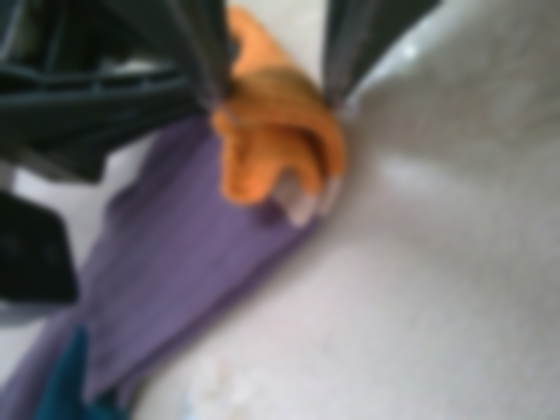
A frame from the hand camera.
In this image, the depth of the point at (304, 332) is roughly 96 millimetres.
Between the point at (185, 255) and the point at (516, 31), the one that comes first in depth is the point at (516, 31).
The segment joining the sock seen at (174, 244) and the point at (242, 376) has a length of 58 millimetres.
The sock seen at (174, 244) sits 138 millimetres from the camera.
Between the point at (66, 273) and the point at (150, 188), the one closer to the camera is the point at (66, 273).
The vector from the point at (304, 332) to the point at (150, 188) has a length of 103 millimetres.
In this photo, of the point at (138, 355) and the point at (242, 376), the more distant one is the point at (138, 355).
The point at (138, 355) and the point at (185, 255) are 45 millimetres apart.
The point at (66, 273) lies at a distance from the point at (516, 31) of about 161 millimetres.
